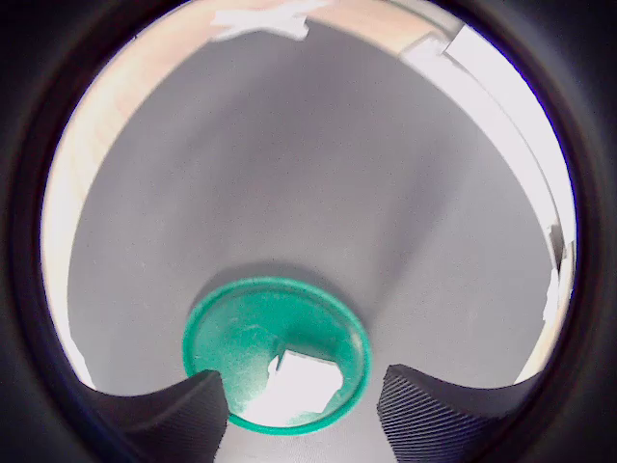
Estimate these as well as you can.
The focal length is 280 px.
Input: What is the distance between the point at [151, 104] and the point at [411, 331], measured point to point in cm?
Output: 19.0 cm
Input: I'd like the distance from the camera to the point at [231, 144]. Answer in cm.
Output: 11.0 cm
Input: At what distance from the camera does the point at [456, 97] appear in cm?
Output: 11.8 cm
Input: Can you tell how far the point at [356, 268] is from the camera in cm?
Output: 11.1 cm
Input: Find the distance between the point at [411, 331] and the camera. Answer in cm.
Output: 11.1 cm
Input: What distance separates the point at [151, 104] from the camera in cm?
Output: 10.9 cm
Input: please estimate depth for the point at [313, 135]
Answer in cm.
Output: 11.1 cm
